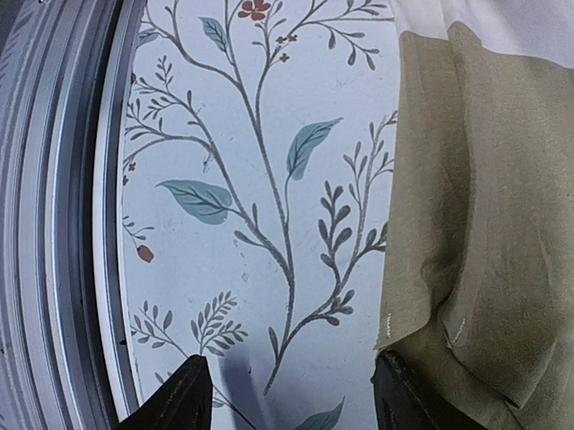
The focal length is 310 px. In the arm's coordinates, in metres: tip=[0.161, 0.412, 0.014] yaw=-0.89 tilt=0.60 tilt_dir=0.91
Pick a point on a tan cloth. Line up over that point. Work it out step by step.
Tan cloth: at (479, 266)
Going straight down, the gripper lands at: (295, 362)
Gap right in the picture ~ 0.066 m
Gap up in the picture ~ 0.032 m
Picture right, in the arm's axes = (cos(yaw), sin(yaw)) = (cos(-0.89), sin(-0.89)) = (0.629, -0.777)
Picture up, in the arm's axes = (-sin(yaw), cos(yaw)) = (0.777, 0.629)
Move = gap right * picture right + gap up * picture up = 0.066 * (0.629, -0.777) + 0.032 * (0.777, 0.629) = (0.066, -0.031) m
Goal = tip + move = (0.161, 0.412) + (0.066, -0.031) = (0.227, 0.381) m
Distance to move = sqrt(0.066**2 + (-0.031)**2) = 0.073 m
Already lined up (within 0.02 m)? 0.073 >= 0.02, so no
